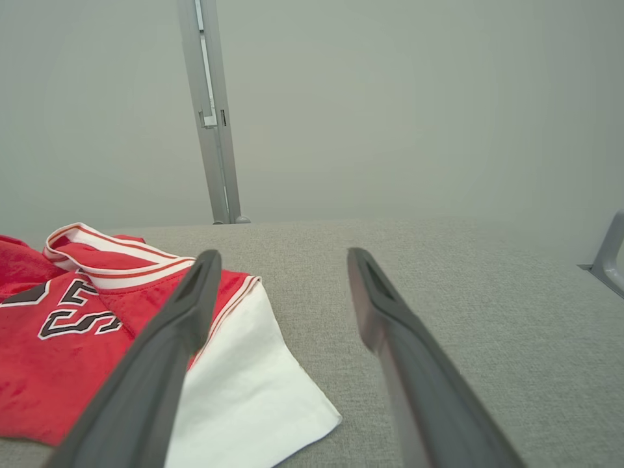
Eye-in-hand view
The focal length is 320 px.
[request] The garment at (19, 337) is how far from the camera? Reply in plain English.
[reply] The depth of the garment at (19, 337) is 229 mm.
[request] What is the direct line distance between the garment at (19, 337) and pixel (192, 95)? Reply in plain English.
[reply] The Euclidean distance from the garment at (19, 337) to pixel (192, 95) measures 580 mm.
[request] Depth to pixel (600, 267), please. Reply in plain English.
[reply] Pixel (600, 267) has a depth from the camera of 894 mm.
[request] I'm wondering how far pixel (600, 267) is from pixel (279, 137). Reply in plain English.
[reply] Measured point to point, pixel (279, 137) and pixel (600, 267) are 892 mm apart.
[request] whats closer to the camera pixel (274, 350) or pixel (192, 95)
Reply in plain English.
[reply] From the camera's viewpoint, the closer of pixel (274, 350) and pixel (192, 95) is pixel (274, 350).
[request] Need depth of pixel (96, 139) from the camera. Reply in plain English.
[reply] Pixel (96, 139) lies at roughly 681 mm from the camera.
[request] Is pixel (199, 452) further away from the camera than pixel (279, 137)? Yes or no?
[reply] No.
